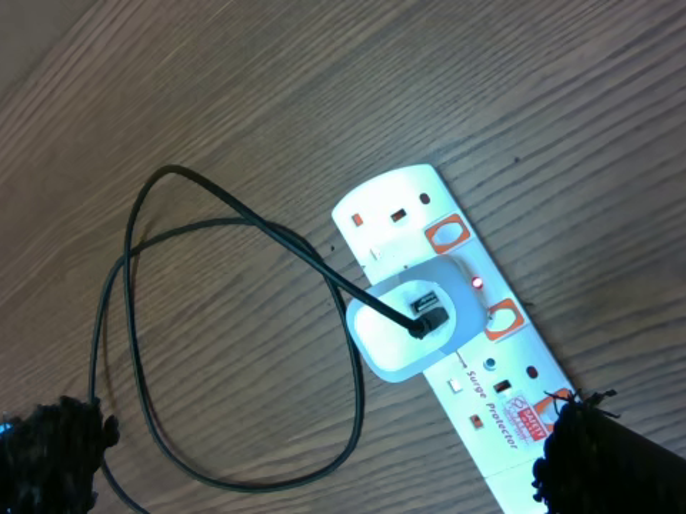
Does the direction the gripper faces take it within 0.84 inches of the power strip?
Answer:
nope
